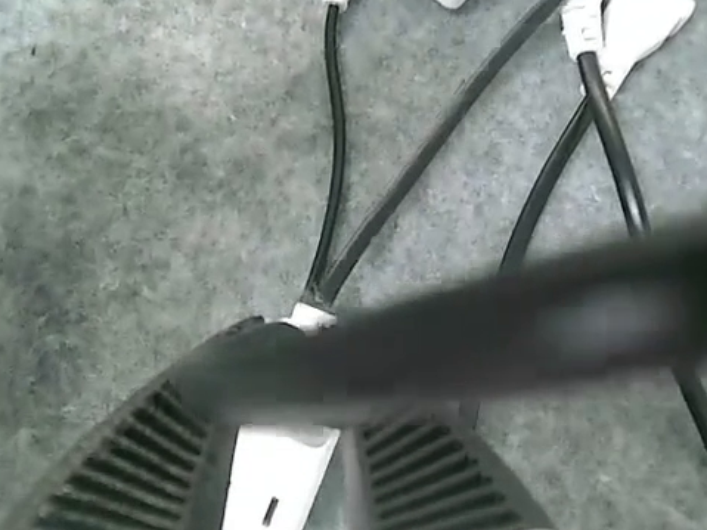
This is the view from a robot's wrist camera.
For this photo, is the point at x=244, y=511 or the point at x=58, y=98 closer to the camera?
=> the point at x=244, y=511
What's the camera depth reading for the point at x=266, y=104? (Unit: centimeters) Round it. Don't use digits.
=> twenty centimetres
Can you estimate how far the point at x=31, y=207 is from the point at x=87, y=183? (Unit: centimeters) Round it. Don't use digits.
=> two centimetres
How far into the scene is the point at x=87, y=183, counting from the camera? (Unit: centimeters) Round it. Don't use digits.
=> twenty centimetres
how far between the point at x=58, y=98 and the point at x=480, y=37
(Unit: centimeters) Round it. Don't use digits.
=> thirteen centimetres
